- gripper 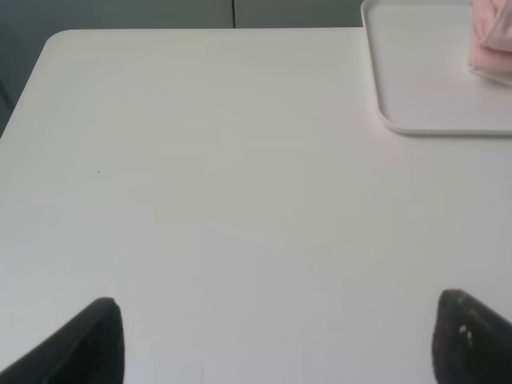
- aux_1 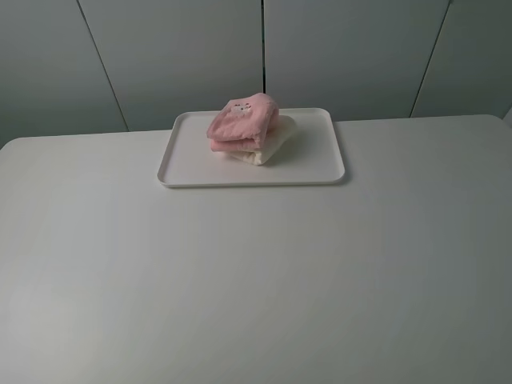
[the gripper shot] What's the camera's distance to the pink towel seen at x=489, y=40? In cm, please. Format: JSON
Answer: {"value_cm": 56.7}
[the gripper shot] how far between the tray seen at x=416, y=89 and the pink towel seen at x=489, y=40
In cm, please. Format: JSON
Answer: {"value_cm": 9.4}
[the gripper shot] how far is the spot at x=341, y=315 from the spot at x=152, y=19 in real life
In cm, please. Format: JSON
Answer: {"value_cm": 56.0}
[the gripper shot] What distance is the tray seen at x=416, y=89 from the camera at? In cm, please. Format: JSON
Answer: {"value_cm": 59.7}
